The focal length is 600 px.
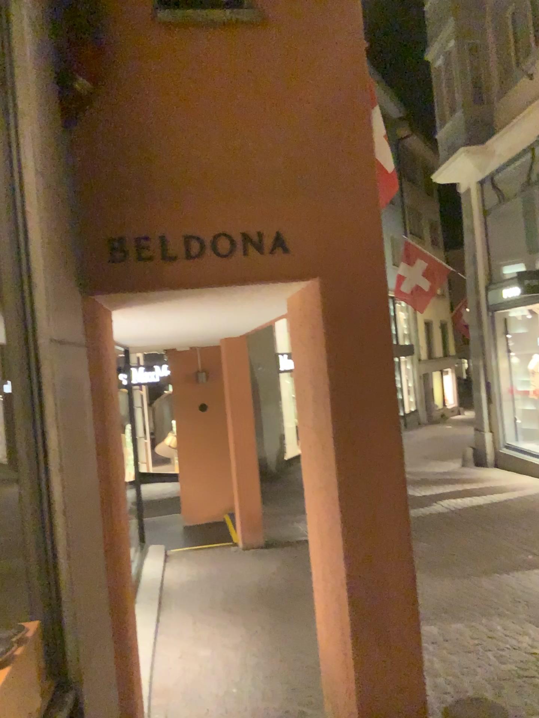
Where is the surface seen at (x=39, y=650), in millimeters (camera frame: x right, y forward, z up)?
(-636, 1661, -833)

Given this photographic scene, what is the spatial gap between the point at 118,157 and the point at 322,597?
2.23 metres

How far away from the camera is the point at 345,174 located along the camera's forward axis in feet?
8.02

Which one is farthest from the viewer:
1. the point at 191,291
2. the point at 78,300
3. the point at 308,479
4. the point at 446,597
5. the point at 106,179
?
the point at 446,597

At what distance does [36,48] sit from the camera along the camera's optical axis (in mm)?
1860

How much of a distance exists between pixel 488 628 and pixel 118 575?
3.00 meters

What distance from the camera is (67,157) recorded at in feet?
6.86

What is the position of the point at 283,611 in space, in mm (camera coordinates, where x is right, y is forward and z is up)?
(120, 4715, -2054)

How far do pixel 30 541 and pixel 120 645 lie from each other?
34.4 inches

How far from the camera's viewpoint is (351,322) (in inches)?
95.7

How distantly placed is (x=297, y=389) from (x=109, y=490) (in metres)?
0.98

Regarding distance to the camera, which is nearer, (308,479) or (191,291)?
(191,291)

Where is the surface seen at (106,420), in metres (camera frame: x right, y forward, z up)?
(-0.67, 2.47, -0.29)

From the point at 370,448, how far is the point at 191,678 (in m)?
2.19

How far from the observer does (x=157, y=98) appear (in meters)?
2.34

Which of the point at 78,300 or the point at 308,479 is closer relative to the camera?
the point at 78,300

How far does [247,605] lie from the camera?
4.86 metres

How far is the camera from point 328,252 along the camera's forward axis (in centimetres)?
242

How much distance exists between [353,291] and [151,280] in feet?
2.66

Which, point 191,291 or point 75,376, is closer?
point 75,376

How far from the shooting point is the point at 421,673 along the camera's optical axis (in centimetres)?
251

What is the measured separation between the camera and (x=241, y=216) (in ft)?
7.79

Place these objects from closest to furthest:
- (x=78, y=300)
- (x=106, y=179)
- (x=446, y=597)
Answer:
(x=78, y=300)
(x=106, y=179)
(x=446, y=597)
